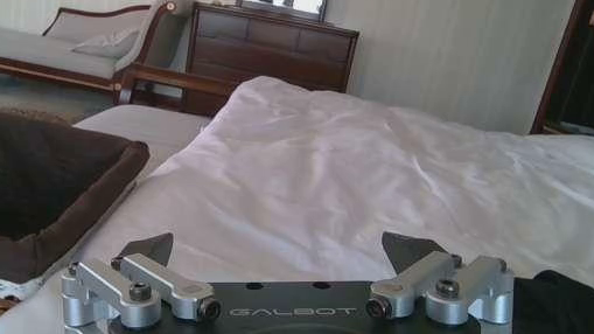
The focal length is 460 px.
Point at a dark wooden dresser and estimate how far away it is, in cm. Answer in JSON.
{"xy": [237, 43], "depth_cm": 321.4}
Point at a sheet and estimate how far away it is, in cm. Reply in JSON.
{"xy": [289, 188], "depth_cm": 68.3}
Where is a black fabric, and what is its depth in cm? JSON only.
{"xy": [567, 320], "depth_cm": 43.6}
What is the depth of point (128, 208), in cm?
48.6
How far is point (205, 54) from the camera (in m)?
3.248
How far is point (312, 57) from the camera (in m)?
3.189
